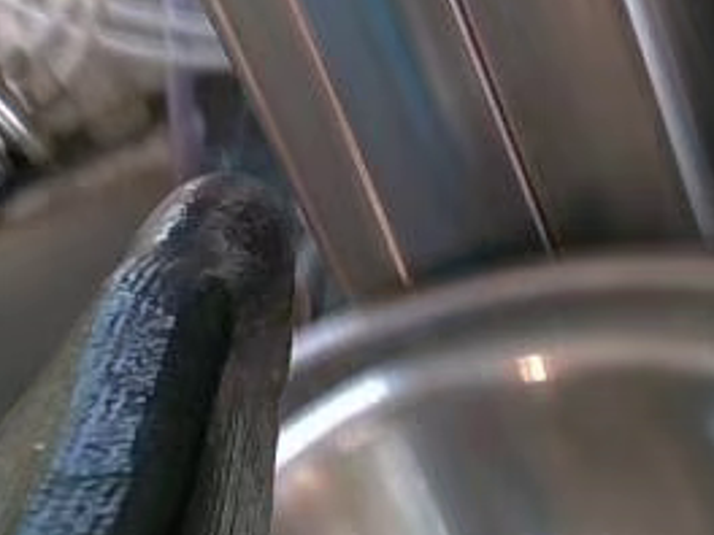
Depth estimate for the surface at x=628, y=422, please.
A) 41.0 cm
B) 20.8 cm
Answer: B
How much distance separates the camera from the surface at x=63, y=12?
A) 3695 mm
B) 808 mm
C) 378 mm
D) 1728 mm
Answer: C
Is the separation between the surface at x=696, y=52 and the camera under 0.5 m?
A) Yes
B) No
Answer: A
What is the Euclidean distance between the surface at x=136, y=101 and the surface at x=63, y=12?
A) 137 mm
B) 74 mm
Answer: A
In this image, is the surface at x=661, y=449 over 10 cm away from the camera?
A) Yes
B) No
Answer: A
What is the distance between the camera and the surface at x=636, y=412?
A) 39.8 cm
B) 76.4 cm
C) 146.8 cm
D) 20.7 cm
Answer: D
